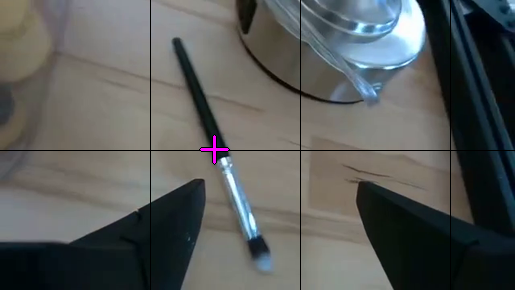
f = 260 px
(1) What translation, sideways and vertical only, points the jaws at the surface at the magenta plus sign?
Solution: 3.2 cm to the left, 0.8 cm up.
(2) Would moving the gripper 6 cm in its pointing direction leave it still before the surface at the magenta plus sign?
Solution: Nope.
